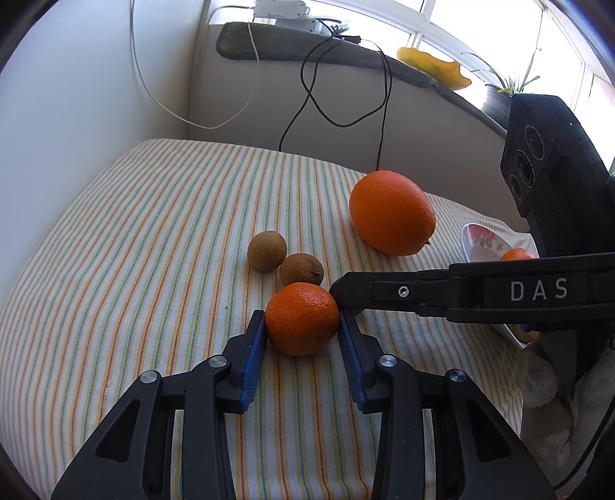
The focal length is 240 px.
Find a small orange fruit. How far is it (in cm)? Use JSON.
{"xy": [302, 315], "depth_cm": 10.4}
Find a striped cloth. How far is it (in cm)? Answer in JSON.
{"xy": [142, 278], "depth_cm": 12.2}
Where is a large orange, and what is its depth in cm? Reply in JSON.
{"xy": [391, 212], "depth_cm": 15.6}
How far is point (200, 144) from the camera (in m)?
0.25
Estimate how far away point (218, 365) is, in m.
0.07
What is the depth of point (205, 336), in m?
0.11
